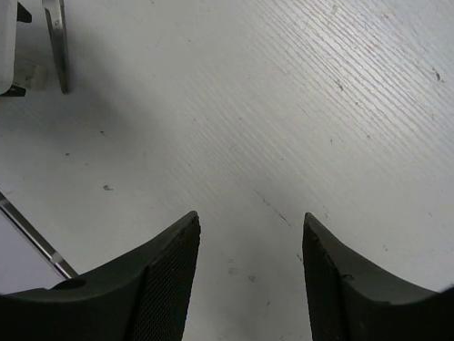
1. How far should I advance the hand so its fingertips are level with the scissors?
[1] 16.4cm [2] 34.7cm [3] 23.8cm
[1]
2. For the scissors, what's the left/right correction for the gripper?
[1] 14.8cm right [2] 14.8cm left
[2]
